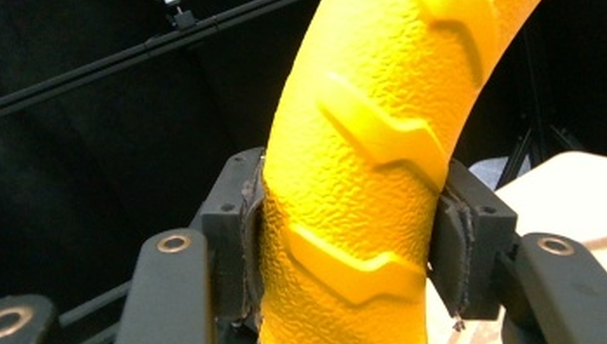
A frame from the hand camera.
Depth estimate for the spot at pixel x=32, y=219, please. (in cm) 106.2 cm
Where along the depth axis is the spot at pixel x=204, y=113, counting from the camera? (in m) 1.135 m
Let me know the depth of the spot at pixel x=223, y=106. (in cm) 114.8 cm
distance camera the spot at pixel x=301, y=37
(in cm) 114.8 cm
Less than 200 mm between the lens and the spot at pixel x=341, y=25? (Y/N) Y
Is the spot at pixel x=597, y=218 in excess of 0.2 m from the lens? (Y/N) Y
